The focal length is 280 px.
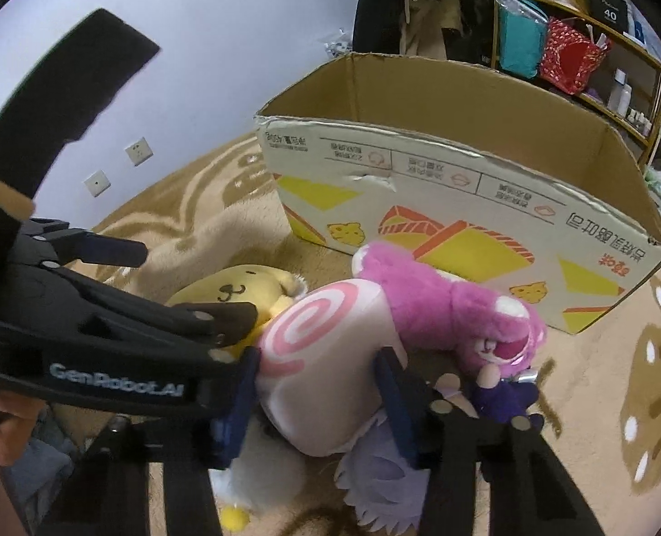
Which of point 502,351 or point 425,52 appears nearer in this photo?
point 502,351

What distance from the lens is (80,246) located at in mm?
108

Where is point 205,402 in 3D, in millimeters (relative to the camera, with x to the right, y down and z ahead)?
(-34, 36, 64)

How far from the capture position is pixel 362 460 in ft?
0.314

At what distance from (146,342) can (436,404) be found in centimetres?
8.8

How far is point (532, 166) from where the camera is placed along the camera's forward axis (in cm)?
19.8

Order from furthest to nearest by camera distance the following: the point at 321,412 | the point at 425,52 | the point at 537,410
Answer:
the point at 425,52
the point at 537,410
the point at 321,412

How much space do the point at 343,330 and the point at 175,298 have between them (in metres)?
0.092

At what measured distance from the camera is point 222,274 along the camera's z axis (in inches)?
6.01

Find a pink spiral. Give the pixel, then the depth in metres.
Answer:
(320, 371), 0.101 metres

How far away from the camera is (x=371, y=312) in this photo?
118 millimetres

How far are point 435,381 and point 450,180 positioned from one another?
0.111m

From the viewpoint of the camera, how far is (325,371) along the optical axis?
0.335 ft

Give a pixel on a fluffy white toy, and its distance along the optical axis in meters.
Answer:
(261, 475), 0.116 meters

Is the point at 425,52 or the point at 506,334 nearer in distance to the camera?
the point at 506,334

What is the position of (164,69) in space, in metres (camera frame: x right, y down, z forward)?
(-0.566, -0.708, 0.665)

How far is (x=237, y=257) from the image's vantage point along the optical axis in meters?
0.219

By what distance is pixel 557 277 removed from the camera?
0.120 m

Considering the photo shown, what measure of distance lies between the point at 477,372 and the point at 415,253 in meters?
0.081
